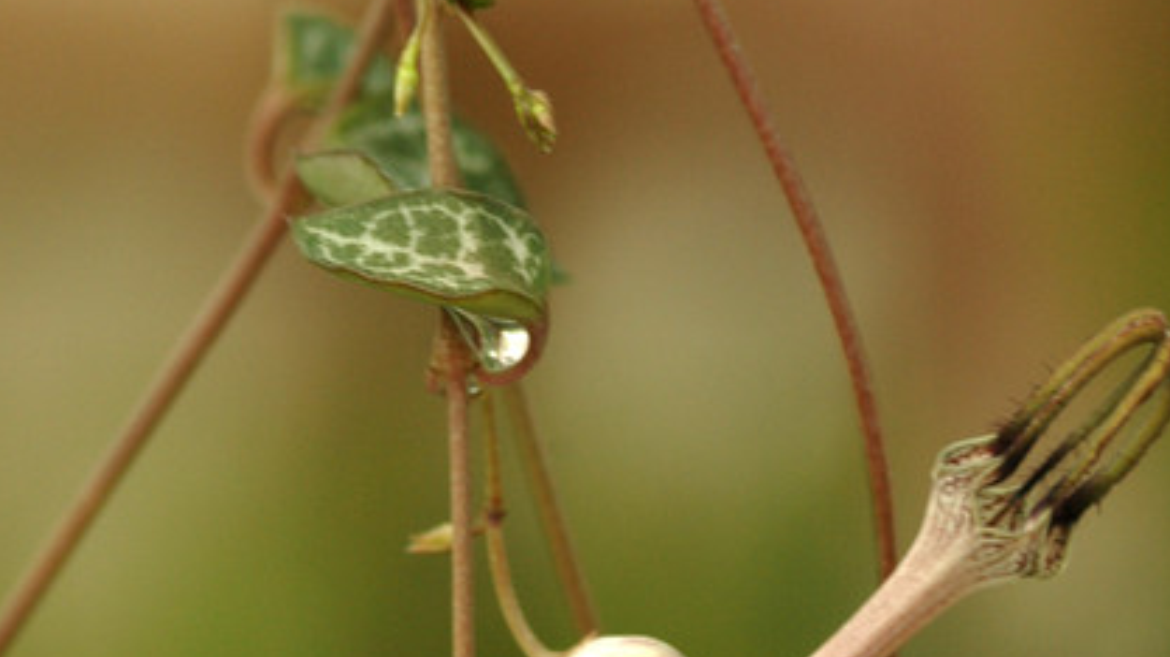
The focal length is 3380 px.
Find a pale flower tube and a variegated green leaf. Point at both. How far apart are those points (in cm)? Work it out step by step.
Pale flower tube: at (944, 565), depth ~ 13.2 cm
Variegated green leaf: at (439, 251), depth ~ 13.2 cm
Gap in the image plane ~ 2.3 cm
Depth gap = 13.2 - 13.2 = 0.0 cm
Straight-line distance = sqrt(gap in the image plane**2 + depth gap**2) = sqrt(2.3**2 + 0.0**2) = 2.3 cm
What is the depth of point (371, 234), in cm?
13.2
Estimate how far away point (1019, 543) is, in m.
0.134
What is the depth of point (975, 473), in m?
0.133
